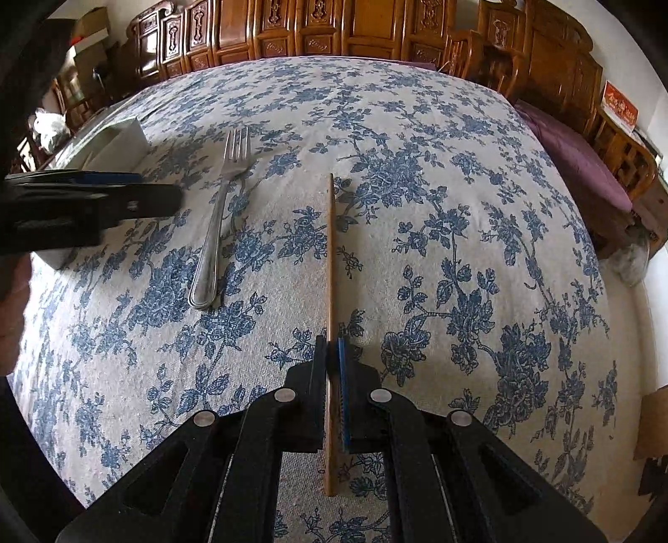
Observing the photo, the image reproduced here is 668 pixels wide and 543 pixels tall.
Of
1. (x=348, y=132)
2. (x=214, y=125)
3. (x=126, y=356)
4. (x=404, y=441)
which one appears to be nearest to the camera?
(x=404, y=441)

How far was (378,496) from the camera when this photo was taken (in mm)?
88

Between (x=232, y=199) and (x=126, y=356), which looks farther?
(x=232, y=199)

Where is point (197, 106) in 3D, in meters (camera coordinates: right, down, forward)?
(-0.225, -0.278, 0.321)

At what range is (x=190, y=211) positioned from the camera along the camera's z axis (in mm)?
184

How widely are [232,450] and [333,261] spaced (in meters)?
0.115

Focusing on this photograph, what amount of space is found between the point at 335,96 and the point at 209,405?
0.366 meters

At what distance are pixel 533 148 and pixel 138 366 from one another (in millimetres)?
495

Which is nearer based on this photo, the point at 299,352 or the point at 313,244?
the point at 299,352

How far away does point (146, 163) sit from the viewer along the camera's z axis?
23.8 centimetres

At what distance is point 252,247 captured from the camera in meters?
0.163

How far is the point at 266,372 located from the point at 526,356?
6.05 inches

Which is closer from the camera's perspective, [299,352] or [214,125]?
[299,352]

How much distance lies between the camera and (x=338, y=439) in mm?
104

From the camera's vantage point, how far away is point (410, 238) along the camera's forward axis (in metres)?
0.165

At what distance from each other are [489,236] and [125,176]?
0.280 metres

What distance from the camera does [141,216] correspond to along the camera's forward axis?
10.8 centimetres

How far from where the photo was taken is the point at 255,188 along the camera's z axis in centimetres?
19.3

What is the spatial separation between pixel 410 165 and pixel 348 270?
0.407ft

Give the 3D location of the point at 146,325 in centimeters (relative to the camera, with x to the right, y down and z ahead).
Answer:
(-12.3, 3.4, 13.4)

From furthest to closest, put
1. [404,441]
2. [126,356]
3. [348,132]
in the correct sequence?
[348,132], [126,356], [404,441]

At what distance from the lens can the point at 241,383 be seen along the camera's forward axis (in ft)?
0.389

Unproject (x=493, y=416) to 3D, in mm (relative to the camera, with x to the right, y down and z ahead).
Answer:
(87, 77, 105)
